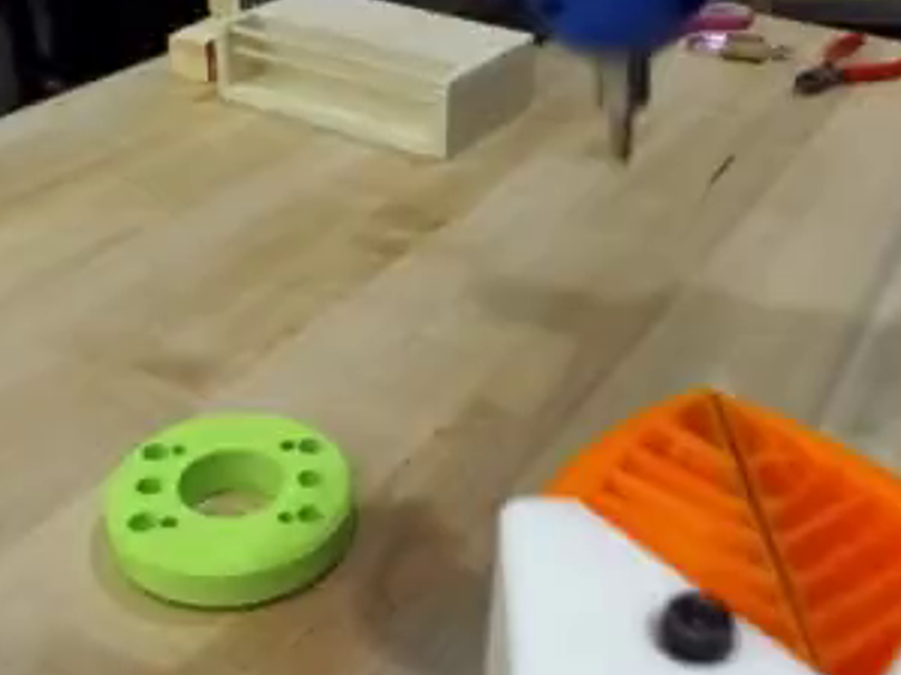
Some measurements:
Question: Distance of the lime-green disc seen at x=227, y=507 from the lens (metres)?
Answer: approx. 0.407 metres

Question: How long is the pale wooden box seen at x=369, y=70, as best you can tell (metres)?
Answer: approx. 0.213 metres

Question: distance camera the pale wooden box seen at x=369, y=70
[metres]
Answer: approx. 0.697 metres

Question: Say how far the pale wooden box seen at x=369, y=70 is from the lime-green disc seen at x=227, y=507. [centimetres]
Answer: approx. 37.4 centimetres

